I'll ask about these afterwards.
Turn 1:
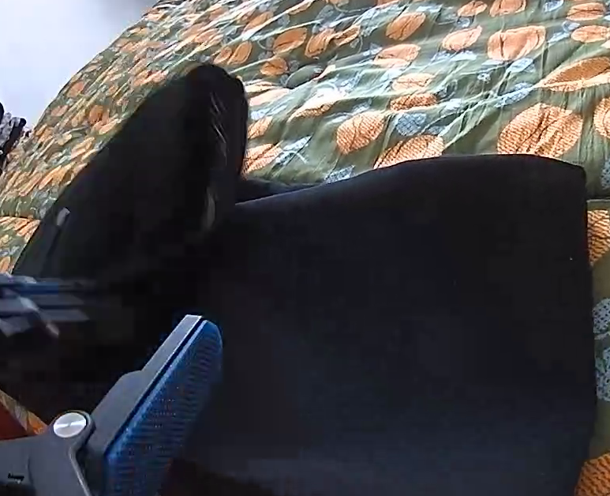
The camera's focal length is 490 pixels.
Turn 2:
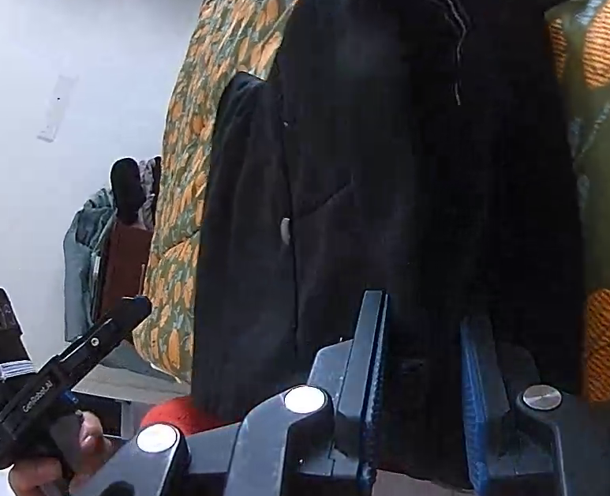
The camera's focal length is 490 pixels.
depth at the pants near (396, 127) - 12.7cm.
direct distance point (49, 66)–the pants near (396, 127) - 259.0cm.
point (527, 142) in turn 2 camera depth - 13.7cm.
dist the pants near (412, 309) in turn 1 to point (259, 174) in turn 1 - 17.6cm.
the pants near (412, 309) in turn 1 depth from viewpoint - 18.2cm.
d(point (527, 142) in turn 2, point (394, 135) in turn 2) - 4.5cm.
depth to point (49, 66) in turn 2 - 214.7cm.
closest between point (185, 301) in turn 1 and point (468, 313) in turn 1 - Point (468, 313) in turn 1.
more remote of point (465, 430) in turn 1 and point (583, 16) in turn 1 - Point (583, 16) in turn 1.
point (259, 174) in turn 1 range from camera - 32.5cm.
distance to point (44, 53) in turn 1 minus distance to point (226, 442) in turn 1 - 181.9cm.
